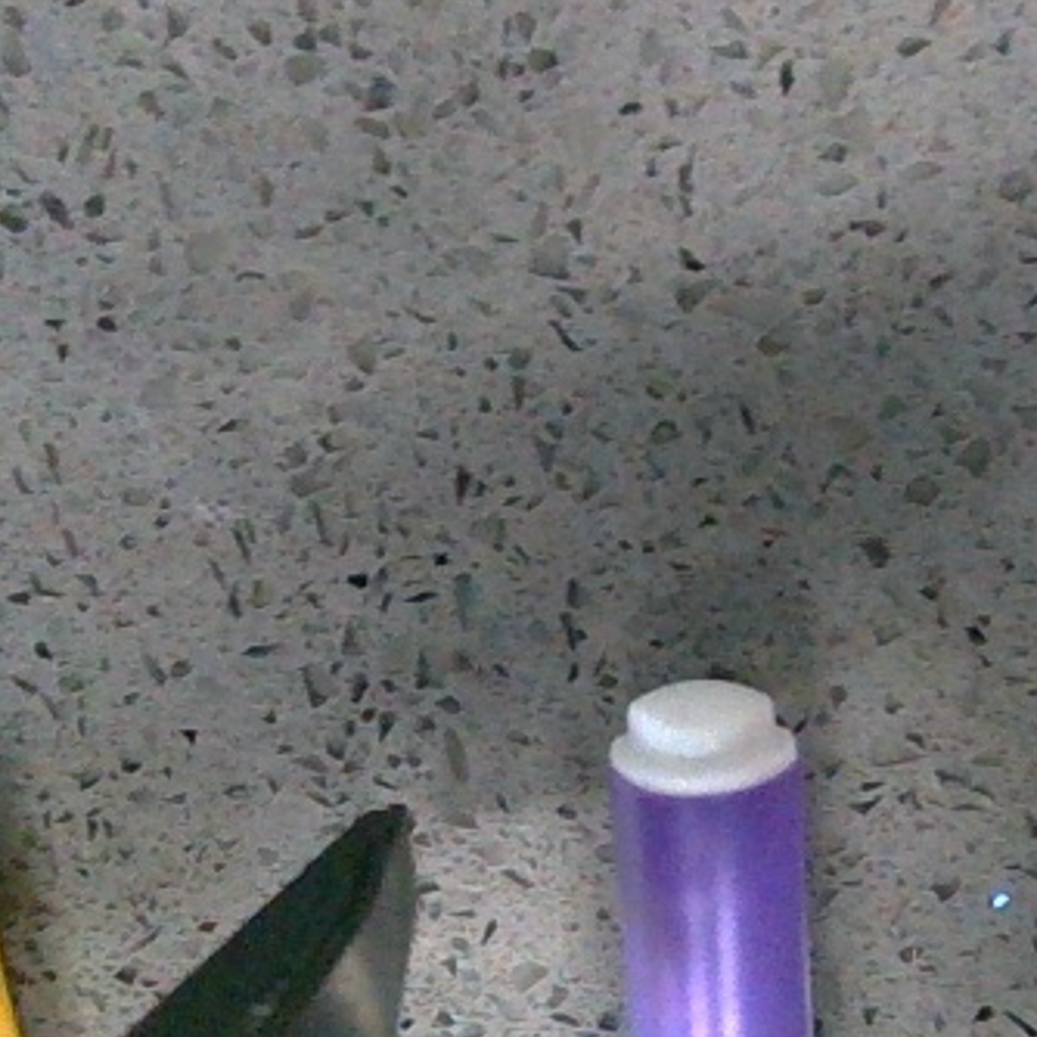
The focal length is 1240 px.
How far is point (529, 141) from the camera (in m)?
0.099
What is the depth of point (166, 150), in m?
0.103
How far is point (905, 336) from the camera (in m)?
0.098
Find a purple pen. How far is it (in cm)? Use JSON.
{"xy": [712, 1029], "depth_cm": 9.7}
